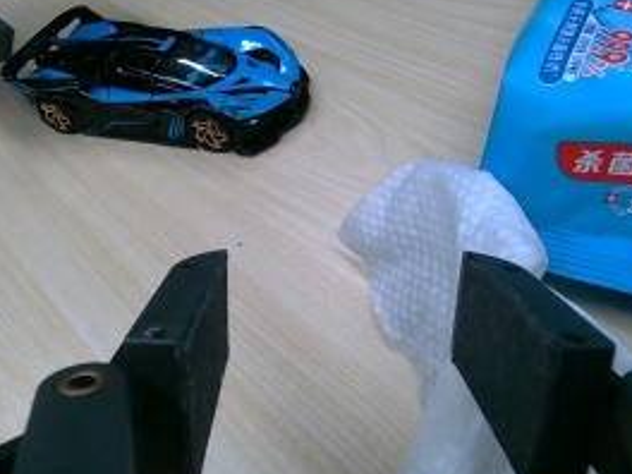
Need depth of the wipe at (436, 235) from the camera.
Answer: 155 mm
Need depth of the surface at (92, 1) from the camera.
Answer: 364 mm
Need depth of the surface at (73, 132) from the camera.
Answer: 262 mm
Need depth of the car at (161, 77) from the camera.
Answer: 241 mm
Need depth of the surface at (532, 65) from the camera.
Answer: 148 mm
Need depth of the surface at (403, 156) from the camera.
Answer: 220 mm
